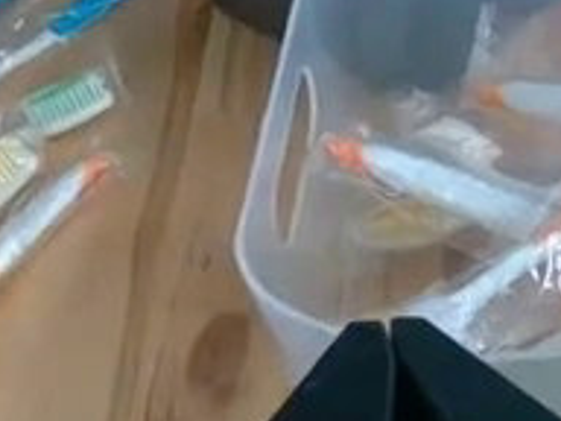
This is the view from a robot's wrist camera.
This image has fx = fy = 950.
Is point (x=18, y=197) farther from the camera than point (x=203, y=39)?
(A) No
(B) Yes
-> A
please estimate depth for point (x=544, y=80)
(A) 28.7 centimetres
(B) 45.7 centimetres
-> A
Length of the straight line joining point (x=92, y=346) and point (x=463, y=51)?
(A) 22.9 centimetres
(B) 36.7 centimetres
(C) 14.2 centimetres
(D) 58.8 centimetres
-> C
